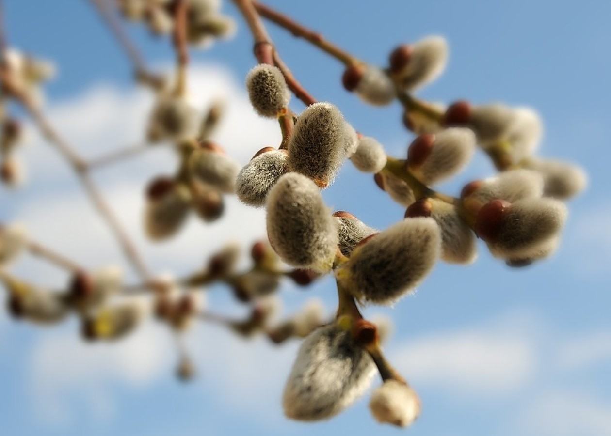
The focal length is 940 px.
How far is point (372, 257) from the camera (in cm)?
15.8
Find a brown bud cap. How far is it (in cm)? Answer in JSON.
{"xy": [490, 219], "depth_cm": 18.6}
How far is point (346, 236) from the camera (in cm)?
17.2
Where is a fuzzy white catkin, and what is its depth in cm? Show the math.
Position in the image: (392, 261)
Opposite edges: (349, 290), (438, 229)
Size in the image = sqrt((438 - 349)**2 + (290 - 229)**2) = 108 px
True size ~ 1.8 cm
Distance from the camera = focal length * true size / size in the image = 940 * 1.8 / 108 = 15.7 cm
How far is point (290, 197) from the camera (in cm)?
15.3
